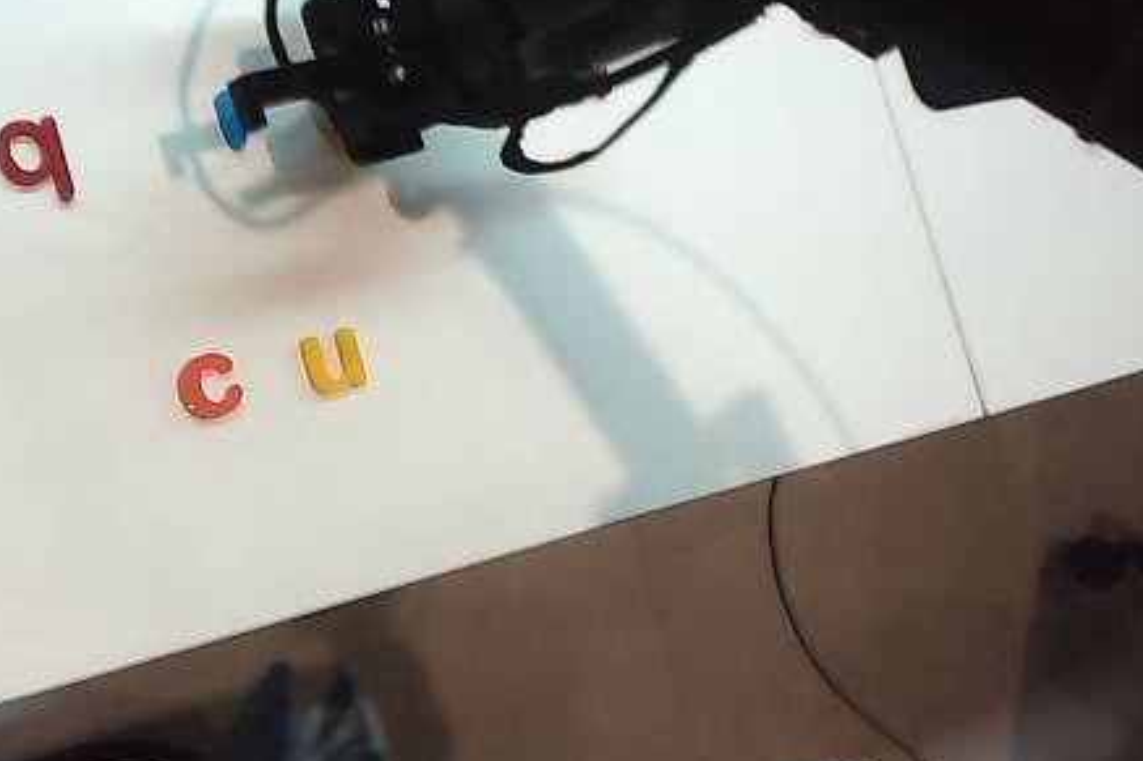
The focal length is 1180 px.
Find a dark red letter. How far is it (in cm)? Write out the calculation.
Position in the image: (53, 168)
Edges: (2, 172), (63, 155)
Apparent span = sqrt((63 - 2)^2 + (172 - 155)^2) = 63 px
Real span: about 2.2 cm
Distance = focal length * real span / apparent span = 1180 * 2.2 / 63 = 41.2 cm
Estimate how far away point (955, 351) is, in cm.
59.6
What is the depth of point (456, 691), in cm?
122.4
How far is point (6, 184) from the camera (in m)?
0.43
